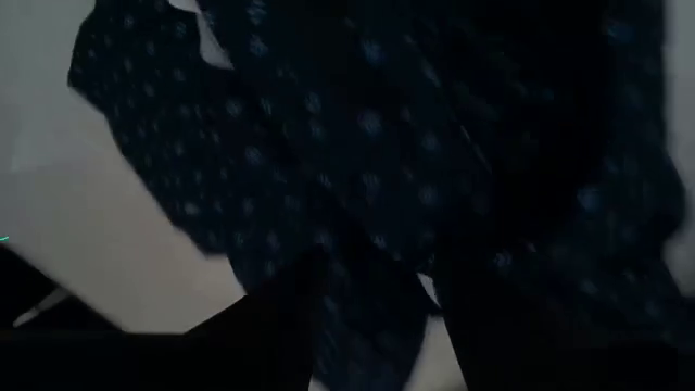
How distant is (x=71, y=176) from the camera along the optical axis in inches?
8.90

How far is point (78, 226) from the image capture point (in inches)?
9.63

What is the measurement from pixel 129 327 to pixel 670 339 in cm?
34.7

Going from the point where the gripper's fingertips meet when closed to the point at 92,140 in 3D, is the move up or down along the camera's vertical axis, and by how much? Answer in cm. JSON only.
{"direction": "up", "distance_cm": 5.2}

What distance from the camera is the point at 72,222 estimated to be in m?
0.24

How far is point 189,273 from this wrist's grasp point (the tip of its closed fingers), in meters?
0.19

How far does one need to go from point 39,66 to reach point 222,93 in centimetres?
12.3

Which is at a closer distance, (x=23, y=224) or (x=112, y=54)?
(x=112, y=54)

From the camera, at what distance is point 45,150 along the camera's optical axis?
0.722 feet

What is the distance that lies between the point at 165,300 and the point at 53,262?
91 mm

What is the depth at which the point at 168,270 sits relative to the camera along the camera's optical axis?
249 mm

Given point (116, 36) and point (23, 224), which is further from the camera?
point (23, 224)

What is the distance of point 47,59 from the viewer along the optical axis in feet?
0.63

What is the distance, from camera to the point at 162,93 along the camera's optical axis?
0.16m

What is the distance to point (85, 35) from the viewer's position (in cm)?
17.3

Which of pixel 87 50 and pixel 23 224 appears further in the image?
pixel 23 224

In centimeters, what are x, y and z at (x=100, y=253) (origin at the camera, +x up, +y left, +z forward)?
(-4.1, 18.0, 25.3)

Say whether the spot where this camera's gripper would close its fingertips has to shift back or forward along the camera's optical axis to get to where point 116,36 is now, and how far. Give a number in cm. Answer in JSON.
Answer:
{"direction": "forward", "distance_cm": 5.6}

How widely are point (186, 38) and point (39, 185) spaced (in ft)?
0.55

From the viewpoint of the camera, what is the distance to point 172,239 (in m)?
0.23

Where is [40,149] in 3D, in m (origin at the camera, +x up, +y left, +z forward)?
(0.030, 0.195, 0.220)

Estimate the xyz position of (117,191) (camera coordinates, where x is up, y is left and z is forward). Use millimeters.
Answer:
(3, 149, 225)

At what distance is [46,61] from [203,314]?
0.19 m

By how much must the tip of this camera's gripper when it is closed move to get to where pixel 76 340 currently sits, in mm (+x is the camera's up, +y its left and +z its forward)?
(4, 38, -75)

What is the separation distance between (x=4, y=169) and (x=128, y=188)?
92 millimetres
